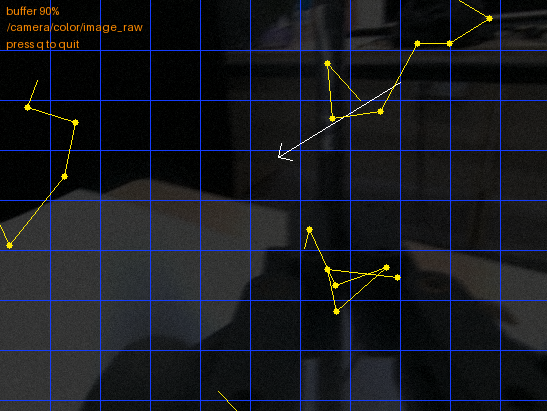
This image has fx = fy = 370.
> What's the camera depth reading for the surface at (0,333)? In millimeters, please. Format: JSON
{"estimate_mm": 313}
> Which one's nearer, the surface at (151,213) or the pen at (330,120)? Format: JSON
{"estimate": "pen at (330,120)"}
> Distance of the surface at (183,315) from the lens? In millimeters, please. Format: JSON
{"estimate_mm": 304}
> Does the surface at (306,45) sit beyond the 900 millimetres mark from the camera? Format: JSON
{"estimate": true}
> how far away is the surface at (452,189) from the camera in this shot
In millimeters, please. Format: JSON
{"estimate_mm": 1337}
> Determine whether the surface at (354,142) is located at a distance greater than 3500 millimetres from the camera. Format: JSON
{"estimate": false}
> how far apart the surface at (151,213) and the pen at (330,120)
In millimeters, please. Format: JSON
{"estimate_mm": 410}
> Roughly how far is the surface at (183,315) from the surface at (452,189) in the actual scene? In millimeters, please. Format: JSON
{"estimate_mm": 1278}
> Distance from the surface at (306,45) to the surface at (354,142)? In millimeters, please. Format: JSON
{"estimate_mm": 518}
